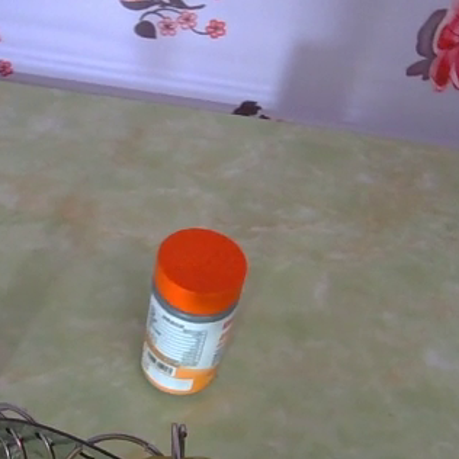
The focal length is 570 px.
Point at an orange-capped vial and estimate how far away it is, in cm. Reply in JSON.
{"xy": [201, 272], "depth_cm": 31.3}
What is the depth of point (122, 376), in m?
0.388
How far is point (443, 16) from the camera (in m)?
0.570
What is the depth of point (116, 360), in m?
0.397
